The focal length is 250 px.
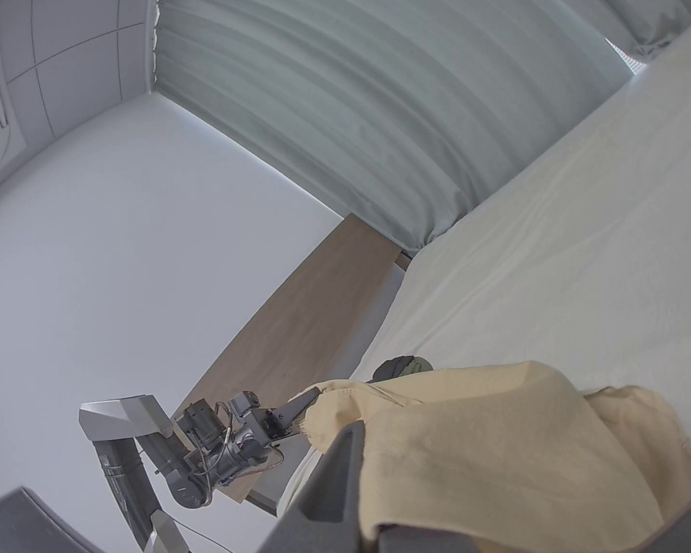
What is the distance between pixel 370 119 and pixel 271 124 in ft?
2.02

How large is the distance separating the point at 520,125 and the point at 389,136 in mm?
584

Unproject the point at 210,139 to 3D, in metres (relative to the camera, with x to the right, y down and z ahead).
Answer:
(-0.943, -0.952, 1.519)

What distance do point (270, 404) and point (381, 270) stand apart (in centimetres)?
87.7

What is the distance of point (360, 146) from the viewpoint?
1.21 metres

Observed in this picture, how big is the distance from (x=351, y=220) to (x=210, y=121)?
4.125 ft

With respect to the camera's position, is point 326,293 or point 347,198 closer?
point 326,293

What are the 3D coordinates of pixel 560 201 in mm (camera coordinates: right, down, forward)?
(533, -199, 487)

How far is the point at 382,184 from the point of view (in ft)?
4.29

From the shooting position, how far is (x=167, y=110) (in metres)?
1.52

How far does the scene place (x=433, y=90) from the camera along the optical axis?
33.96 inches

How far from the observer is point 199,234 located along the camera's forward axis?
1.19 m

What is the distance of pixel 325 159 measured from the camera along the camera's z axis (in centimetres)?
134.8

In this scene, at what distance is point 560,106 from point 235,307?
158.4 centimetres

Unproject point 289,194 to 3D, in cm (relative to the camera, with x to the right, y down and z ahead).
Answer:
(-35.5, -51.3, 152.7)

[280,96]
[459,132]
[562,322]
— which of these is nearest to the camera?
[562,322]

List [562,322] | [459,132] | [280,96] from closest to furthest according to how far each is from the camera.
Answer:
[562,322] → [459,132] → [280,96]

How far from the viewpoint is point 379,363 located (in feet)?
2.68

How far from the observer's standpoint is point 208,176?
137.2cm

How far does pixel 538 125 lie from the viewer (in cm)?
73.7

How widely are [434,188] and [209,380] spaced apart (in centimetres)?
131.6

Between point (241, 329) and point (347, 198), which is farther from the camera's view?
point (347, 198)

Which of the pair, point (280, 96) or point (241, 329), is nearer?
point (241, 329)
